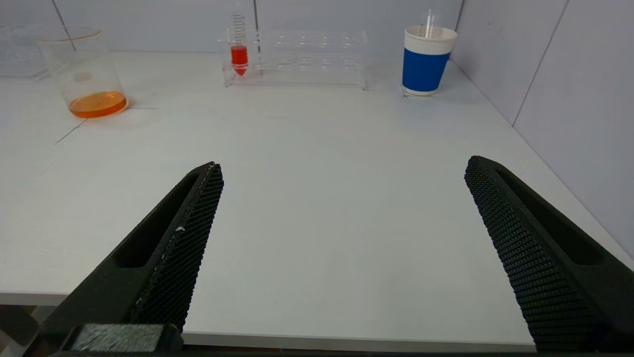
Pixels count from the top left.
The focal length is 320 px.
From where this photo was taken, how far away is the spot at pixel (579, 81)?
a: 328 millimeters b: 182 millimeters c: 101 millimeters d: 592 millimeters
a: 328 millimeters

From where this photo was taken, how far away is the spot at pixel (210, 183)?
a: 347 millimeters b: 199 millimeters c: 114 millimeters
c: 114 millimeters

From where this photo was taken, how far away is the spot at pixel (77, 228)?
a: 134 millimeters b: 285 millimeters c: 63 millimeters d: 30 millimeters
b: 285 millimeters

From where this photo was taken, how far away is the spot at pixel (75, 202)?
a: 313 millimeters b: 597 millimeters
a: 313 millimeters

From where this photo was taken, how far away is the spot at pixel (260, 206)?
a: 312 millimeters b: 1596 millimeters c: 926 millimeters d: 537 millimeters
a: 312 millimeters

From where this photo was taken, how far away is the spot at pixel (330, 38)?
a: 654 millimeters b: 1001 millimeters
a: 654 millimeters

